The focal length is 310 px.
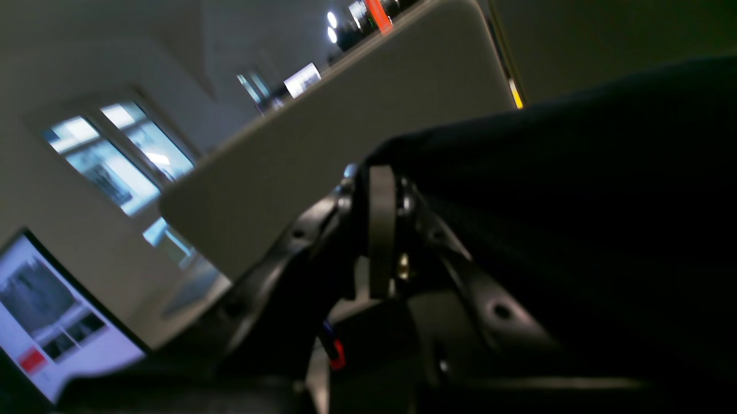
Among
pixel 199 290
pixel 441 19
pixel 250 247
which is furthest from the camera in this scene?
pixel 199 290

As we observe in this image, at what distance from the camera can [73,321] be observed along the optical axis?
2.324ft

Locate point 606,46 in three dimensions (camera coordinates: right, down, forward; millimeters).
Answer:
(416, -295, 556)

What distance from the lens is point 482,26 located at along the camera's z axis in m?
0.505

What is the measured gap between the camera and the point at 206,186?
690 millimetres

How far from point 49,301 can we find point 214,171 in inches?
19.24

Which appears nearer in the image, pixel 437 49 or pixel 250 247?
pixel 437 49

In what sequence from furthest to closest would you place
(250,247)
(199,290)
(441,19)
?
(199,290) > (250,247) > (441,19)

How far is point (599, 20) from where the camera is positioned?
53.7cm

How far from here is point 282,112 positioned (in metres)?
0.600

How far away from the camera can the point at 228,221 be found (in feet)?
2.396

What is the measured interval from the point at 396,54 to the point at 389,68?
0.94 inches

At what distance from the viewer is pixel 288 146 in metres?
0.631

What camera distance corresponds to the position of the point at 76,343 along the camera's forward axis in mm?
706

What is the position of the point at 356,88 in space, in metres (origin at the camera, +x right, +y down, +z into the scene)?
(-0.033, -0.221, 0.567)

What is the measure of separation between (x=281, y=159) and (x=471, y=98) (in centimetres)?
38.7

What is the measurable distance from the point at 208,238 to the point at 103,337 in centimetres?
33.0

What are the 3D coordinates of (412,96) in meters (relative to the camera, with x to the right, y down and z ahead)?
(0.068, -0.206, 0.568)

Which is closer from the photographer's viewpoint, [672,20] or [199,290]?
[672,20]

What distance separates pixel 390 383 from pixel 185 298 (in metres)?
1.329

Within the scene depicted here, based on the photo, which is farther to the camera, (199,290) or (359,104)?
(199,290)

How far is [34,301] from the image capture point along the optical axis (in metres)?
0.684

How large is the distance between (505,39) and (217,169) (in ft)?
2.044
